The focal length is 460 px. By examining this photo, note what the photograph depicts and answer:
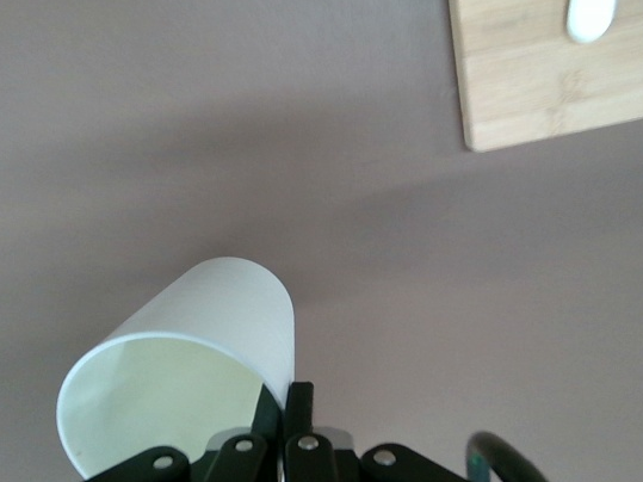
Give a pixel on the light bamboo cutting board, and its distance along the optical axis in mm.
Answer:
(552, 47), 247 mm

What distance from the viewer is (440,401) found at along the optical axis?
0.348 metres

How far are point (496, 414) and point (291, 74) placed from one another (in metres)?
0.289

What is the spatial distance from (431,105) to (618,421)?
289mm

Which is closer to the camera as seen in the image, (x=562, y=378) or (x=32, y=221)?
(x=32, y=221)

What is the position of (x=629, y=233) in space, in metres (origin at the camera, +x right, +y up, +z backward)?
(0.202, 0.005, -0.302)

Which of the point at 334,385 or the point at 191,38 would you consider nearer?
the point at 191,38

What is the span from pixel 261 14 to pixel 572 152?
20.2 cm

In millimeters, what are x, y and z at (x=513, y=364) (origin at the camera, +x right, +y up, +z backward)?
(140, -90, -338)

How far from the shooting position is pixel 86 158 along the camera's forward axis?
27.9 cm

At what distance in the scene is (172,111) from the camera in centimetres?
27.0

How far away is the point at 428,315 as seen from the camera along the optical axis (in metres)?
0.322

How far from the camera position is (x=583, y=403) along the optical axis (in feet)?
1.153

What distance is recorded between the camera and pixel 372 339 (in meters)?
0.328

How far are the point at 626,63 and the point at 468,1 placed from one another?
0.313ft

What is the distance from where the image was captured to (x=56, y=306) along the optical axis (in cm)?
31.5

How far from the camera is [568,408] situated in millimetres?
353

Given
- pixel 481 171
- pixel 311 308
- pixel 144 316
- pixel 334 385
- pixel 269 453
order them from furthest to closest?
1. pixel 334 385
2. pixel 311 308
3. pixel 481 171
4. pixel 144 316
5. pixel 269 453
